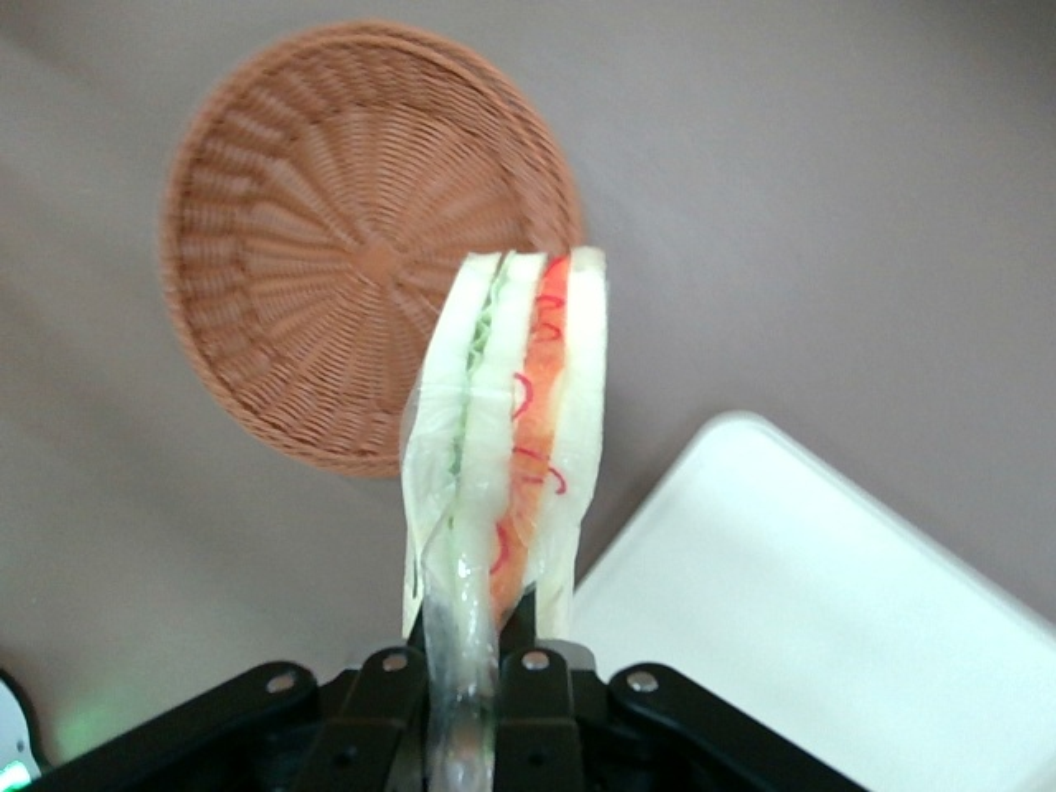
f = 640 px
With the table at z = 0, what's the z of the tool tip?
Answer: 32 cm
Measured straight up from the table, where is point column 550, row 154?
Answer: 6 cm
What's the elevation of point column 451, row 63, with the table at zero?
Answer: 6 cm
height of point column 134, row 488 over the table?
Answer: 0 cm
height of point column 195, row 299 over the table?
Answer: 4 cm
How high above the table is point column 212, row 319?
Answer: 3 cm
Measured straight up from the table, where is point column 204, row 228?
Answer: 3 cm
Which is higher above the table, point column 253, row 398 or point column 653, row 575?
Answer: point column 253, row 398
